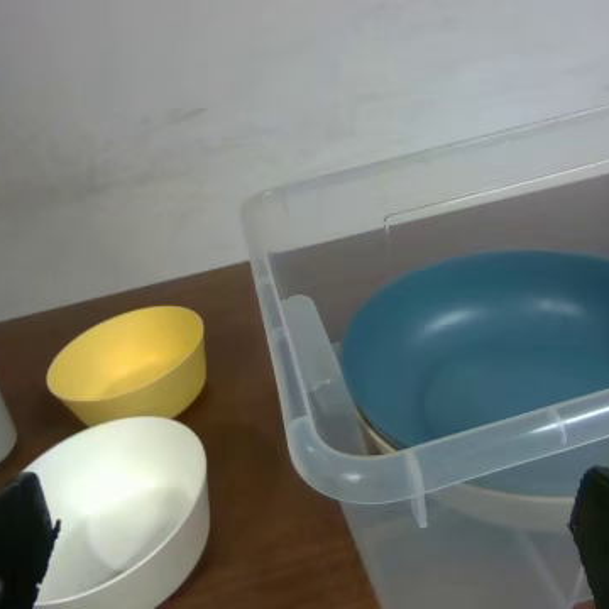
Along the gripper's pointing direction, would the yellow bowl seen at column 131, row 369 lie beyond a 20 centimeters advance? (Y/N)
Y.
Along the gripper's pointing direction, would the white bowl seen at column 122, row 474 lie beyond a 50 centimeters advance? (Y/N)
N.
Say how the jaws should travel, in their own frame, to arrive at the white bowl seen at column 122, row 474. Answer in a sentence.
In the end effector's own frame, reaching the white bowl seen at column 122, row 474 takes a move of 12.1 centimeters to the left, 17.1 centimeters down and 18.8 centimeters forward.
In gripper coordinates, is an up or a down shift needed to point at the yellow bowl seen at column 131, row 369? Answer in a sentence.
To aim directly at the yellow bowl seen at column 131, row 369, the end effector must shift, in its own frame, down.
